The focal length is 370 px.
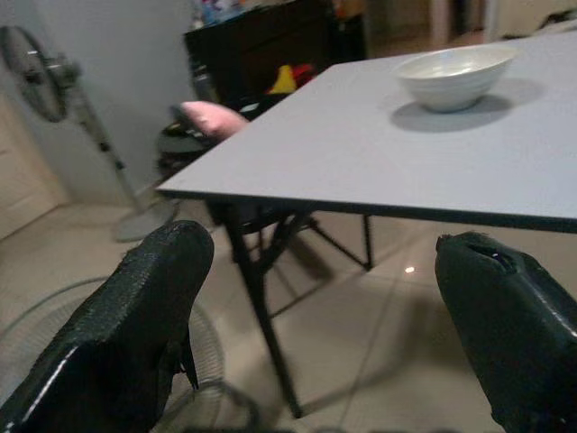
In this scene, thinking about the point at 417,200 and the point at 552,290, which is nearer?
the point at 552,290

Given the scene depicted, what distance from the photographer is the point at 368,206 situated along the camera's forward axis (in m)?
0.37

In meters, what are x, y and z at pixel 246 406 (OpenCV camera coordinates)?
(-0.112, 0.471, 0.909)

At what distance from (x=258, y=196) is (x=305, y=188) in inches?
2.32

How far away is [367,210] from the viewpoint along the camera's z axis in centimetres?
37.6

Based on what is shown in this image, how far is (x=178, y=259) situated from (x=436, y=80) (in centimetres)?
47.8

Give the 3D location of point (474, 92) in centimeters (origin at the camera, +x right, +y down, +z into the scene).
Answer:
(24.1, -16.3, 48.3)

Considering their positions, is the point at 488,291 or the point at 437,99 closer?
the point at 488,291

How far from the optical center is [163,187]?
21.69 inches

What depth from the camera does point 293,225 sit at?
730 millimetres

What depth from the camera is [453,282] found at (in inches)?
3.58

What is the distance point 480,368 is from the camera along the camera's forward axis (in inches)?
3.38

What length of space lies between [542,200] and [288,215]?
0.48 meters

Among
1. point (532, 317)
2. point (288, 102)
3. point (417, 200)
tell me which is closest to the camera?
point (532, 317)

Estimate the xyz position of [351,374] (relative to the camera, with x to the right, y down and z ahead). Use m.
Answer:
(0.150, 0.400, 0.926)

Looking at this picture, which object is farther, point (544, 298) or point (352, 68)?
point (352, 68)

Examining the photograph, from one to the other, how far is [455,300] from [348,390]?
0.90 meters

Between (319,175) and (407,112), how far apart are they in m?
0.21

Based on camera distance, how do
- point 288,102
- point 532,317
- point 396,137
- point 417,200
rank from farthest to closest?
point 288,102 > point 396,137 > point 417,200 > point 532,317

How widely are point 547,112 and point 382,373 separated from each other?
69.8 cm

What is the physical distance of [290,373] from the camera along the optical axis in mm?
967

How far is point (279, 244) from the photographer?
2.368ft

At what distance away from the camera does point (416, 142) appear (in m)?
0.47
